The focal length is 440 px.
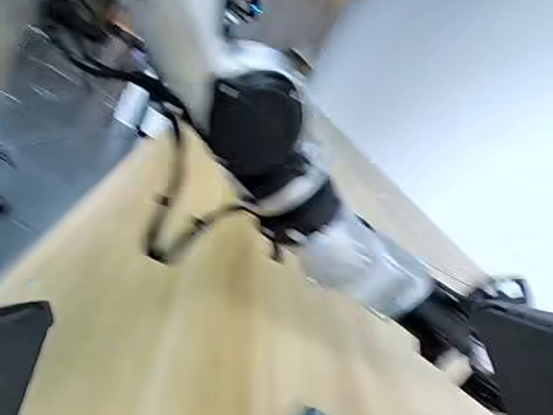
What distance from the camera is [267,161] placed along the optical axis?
0.297 m

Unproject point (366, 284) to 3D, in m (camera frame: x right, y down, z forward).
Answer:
(0.069, 0.060, 0.345)

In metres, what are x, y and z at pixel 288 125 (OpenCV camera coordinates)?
(0.007, -0.050, 0.289)

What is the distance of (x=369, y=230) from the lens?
0.352 meters

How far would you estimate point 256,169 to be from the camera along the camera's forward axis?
0.299 metres

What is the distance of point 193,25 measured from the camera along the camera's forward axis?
268 millimetres

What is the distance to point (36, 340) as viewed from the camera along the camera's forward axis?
0.079m

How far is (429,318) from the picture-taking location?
1.167 ft

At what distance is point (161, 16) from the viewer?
0.263m

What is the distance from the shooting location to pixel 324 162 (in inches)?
12.85

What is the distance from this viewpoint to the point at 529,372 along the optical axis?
7.9cm
